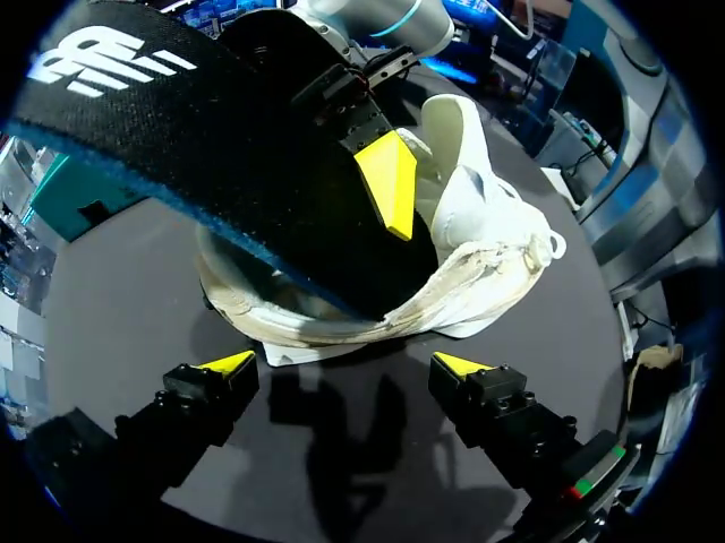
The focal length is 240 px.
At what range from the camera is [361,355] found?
0.580ft

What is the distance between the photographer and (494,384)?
6.6 centimetres

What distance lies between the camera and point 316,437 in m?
0.147

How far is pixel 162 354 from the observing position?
0.160m

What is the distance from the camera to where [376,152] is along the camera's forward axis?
0.285ft

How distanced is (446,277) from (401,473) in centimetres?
16.0

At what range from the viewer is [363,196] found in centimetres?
8.4

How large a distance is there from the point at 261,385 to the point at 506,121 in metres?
3.154

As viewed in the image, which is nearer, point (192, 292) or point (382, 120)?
point (382, 120)

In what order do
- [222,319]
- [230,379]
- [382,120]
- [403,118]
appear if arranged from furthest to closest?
[403,118] > [222,319] > [382,120] > [230,379]

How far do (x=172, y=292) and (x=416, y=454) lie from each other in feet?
0.861

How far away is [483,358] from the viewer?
17.7 cm

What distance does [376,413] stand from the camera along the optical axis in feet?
0.518

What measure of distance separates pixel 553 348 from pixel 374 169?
25.4cm

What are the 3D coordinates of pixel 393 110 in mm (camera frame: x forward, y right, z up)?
(332, 64, 269)

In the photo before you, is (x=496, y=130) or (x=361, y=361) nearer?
(x=361, y=361)

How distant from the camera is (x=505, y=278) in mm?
148

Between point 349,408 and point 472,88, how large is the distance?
11.072 feet

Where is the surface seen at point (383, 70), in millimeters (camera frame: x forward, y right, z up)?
(99, 16, 112)

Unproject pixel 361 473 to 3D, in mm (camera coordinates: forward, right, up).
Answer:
(135, 5, -156)

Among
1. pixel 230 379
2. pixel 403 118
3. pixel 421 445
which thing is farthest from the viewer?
pixel 403 118

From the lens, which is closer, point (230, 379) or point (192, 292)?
point (230, 379)

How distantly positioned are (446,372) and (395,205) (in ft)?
0.240
